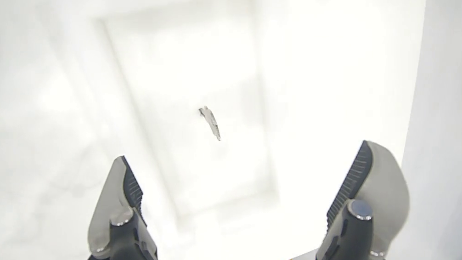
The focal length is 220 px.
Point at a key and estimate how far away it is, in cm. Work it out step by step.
Position in the image: (210, 123)
Edges: (202, 107), (220, 136)
Apparent span = sqrt((220 - 202)**2 + (136 - 107)**2) = 34 px
Real span ~ 3.7 cm
Depth = focal length * real span / apparent span = 220 * 3.7 / 34 = 23.9 cm
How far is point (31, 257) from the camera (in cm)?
25.2
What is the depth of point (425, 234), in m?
1.748
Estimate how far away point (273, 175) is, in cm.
28.8
